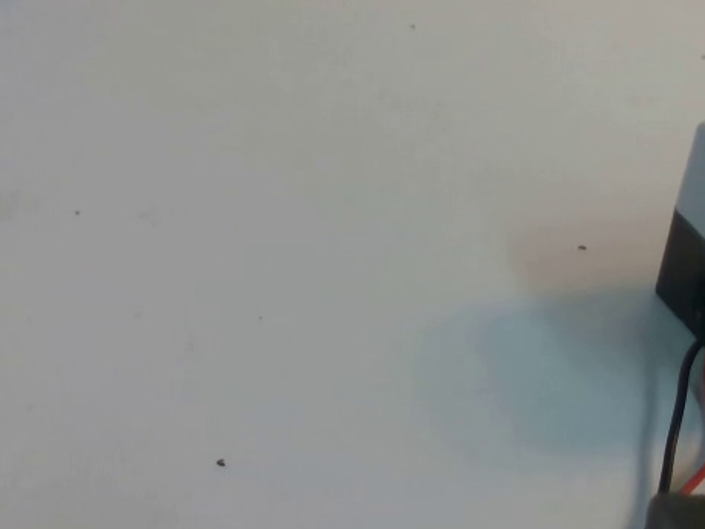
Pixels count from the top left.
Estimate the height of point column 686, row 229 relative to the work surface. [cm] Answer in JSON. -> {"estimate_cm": 3.4}
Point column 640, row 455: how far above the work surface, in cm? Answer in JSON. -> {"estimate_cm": 0.0}
